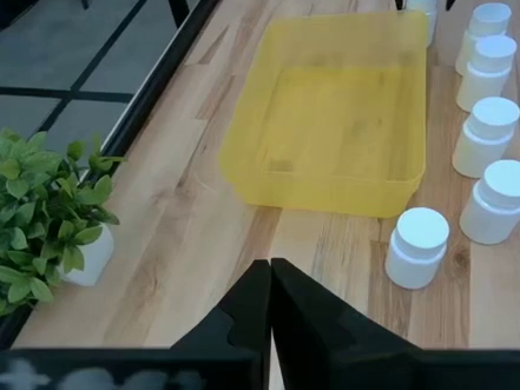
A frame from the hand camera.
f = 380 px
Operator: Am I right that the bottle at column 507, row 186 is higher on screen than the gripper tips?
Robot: Yes.
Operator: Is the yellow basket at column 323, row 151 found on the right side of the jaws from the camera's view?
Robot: yes
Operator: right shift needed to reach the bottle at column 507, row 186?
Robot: yes
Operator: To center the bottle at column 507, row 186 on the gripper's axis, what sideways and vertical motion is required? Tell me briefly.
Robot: You'd move 0.190 meters right and 0.025 meters down.
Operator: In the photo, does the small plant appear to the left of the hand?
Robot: yes
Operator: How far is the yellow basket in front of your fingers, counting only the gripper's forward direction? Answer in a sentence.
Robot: Looking down the gripper's axis, the fingertips are behind the yellow basket by 0.332 meters.
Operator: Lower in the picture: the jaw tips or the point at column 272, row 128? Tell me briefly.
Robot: The jaw tips are lower in the picture.
